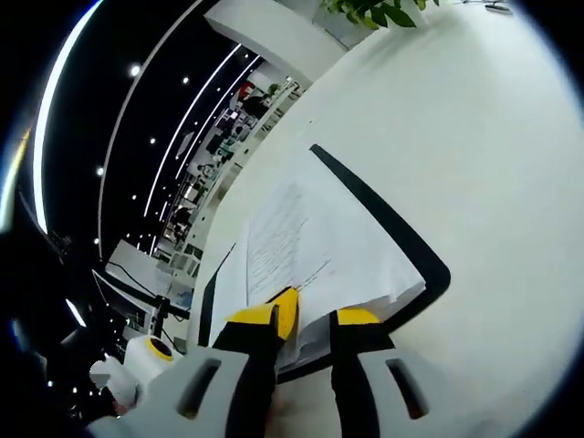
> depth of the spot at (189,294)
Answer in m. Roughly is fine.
3.36
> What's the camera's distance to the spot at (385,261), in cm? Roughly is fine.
11
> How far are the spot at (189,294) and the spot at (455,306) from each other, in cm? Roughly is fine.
431
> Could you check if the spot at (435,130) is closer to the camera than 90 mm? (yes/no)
no
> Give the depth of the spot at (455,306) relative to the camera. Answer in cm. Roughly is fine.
7
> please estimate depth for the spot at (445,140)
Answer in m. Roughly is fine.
0.12
